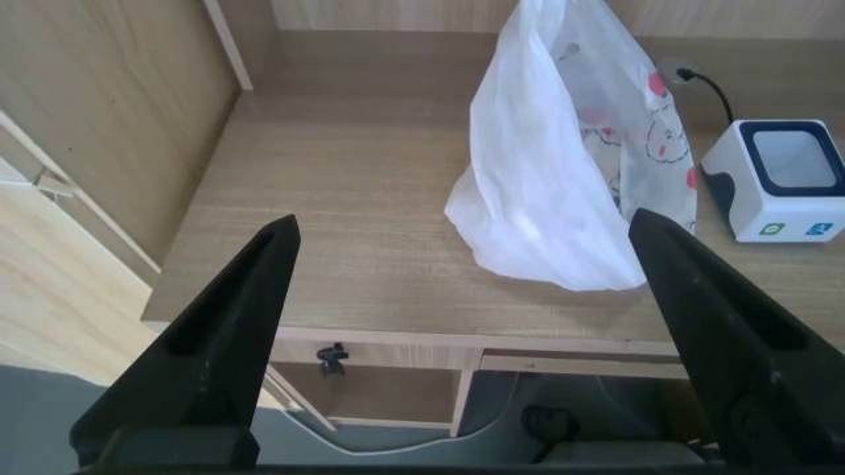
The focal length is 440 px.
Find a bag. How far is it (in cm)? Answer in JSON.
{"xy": [578, 147], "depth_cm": 35.0}
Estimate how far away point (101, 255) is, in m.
0.42
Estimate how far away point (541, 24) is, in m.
0.38
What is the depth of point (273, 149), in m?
0.50
